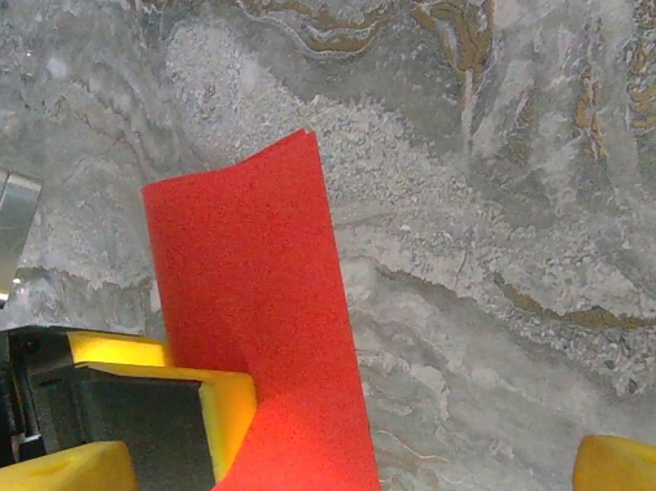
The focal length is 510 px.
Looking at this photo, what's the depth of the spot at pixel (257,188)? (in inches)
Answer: Looks like 8.1 in.
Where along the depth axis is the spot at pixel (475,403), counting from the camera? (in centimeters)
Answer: The spot at pixel (475,403) sits about 14.4 cm away.
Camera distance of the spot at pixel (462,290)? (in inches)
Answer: Its depth is about 5.7 in.
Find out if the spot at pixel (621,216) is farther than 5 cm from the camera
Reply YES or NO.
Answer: YES
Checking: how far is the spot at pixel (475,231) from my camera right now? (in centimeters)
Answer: Maybe 14.2 cm.
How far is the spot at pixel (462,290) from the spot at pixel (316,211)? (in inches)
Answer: 2.5 in or so.
